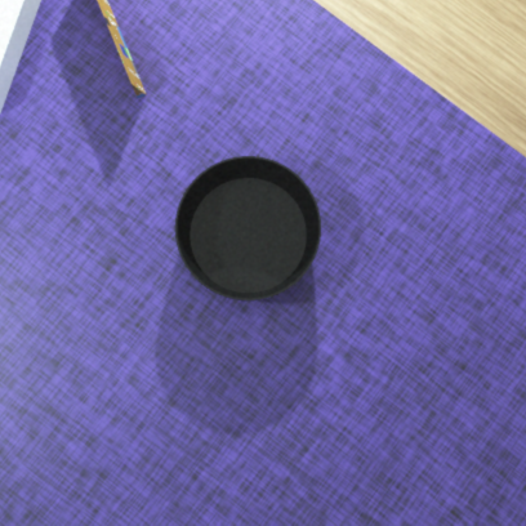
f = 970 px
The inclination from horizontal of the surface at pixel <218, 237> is 0°.
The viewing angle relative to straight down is 7°.
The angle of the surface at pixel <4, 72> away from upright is 1°.
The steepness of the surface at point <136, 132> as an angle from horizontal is 0°.
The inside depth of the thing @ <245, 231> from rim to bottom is 5.0 cm.
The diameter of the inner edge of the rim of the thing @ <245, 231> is 14.2 cm.
